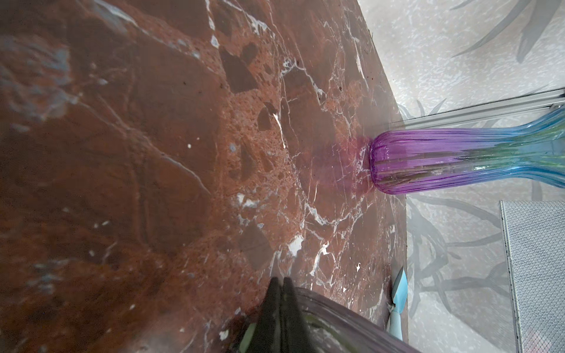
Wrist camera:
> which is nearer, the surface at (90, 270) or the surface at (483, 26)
The surface at (90, 270).
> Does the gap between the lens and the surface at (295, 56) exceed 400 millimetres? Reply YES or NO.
NO.
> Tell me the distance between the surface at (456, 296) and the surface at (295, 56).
Roughly 721 millimetres.
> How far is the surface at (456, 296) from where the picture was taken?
Roughly 543 millimetres.
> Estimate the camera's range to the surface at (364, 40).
Roughly 354 millimetres.
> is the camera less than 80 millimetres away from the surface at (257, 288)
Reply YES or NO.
NO.
